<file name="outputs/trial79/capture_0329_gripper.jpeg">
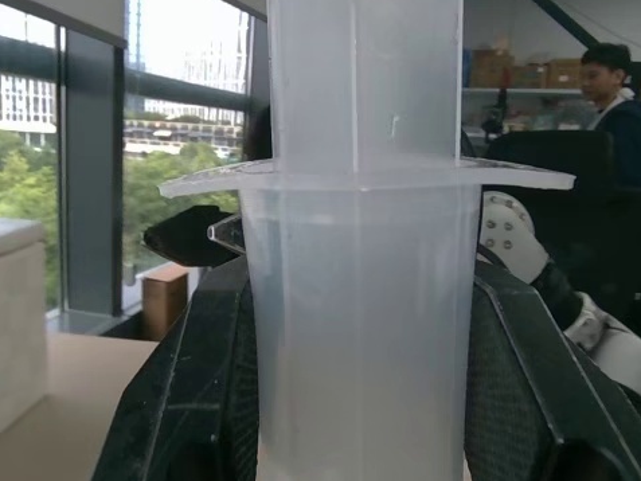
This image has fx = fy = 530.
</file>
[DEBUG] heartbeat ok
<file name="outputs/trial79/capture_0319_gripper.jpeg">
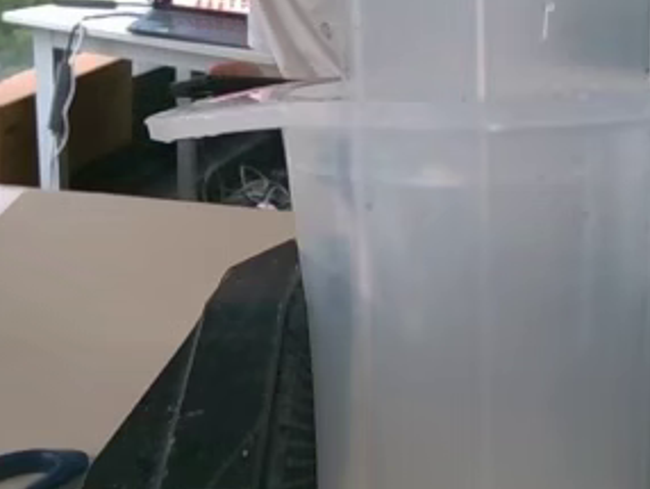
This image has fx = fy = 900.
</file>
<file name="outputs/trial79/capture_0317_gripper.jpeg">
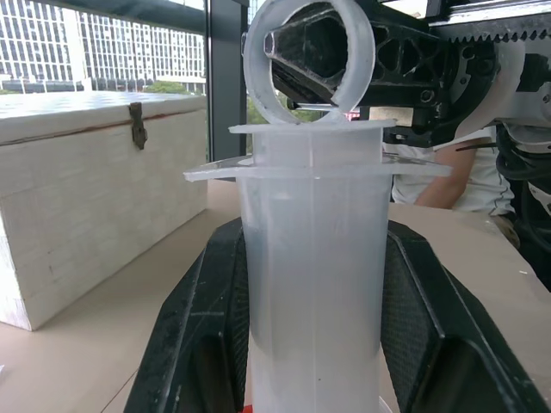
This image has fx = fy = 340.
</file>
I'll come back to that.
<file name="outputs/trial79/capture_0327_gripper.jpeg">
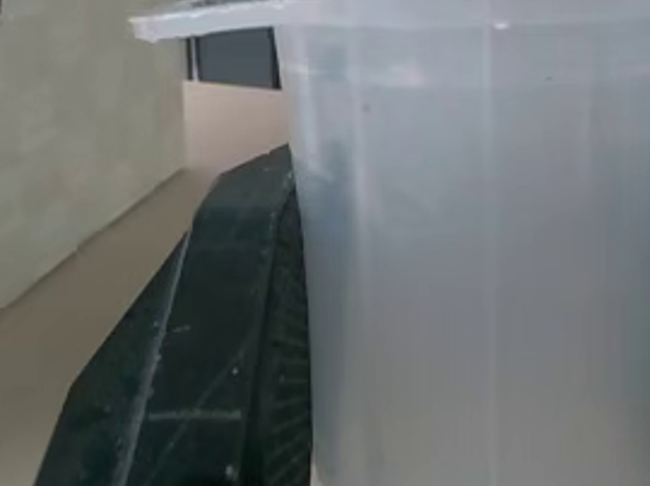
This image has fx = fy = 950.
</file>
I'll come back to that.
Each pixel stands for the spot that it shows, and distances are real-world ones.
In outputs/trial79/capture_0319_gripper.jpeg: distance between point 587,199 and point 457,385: 2 centimetres
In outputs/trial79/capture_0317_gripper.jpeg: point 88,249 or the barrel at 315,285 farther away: point 88,249
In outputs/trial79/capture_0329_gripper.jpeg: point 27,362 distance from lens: 48 centimetres
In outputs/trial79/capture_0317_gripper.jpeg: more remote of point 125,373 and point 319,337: point 125,373
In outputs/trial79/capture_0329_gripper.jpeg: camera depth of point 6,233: 41 centimetres
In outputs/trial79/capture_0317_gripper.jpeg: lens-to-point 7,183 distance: 24 centimetres
